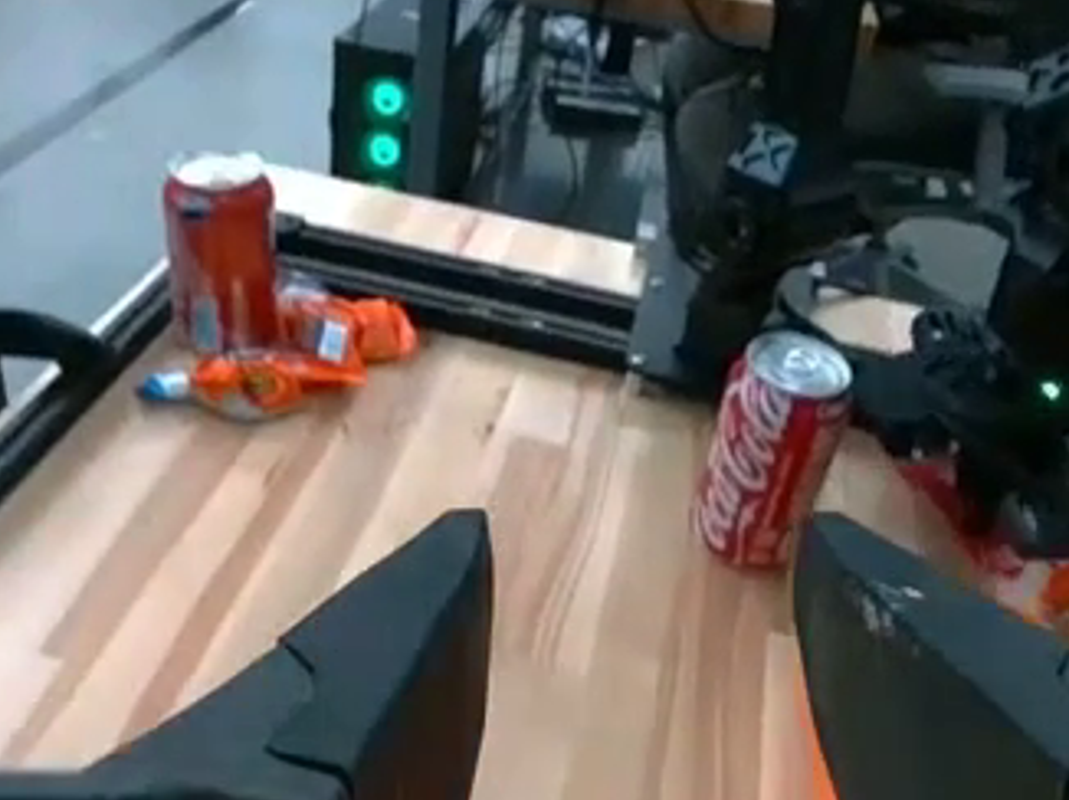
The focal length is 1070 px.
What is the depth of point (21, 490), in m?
0.57
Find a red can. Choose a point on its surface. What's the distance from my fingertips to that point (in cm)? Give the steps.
Where the fingertips would meet: at (656, 568), depth ≈ 11.0 cm
Red can: at (788, 388), depth ≈ 53.2 cm
Ahead = object depth − fingertip depth = 53.2 − 11.0 = 42.2 cm
Right of the fingertips ≈ 10.5 cm
Down from the fingertips ≈ -1.6 cm
Straight-line distance = √(ahead² + right² + down²) = √(42.2² + 10.5² + (-1.6)²) = 43.5 cm
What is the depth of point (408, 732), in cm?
6.6
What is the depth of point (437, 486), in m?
0.62
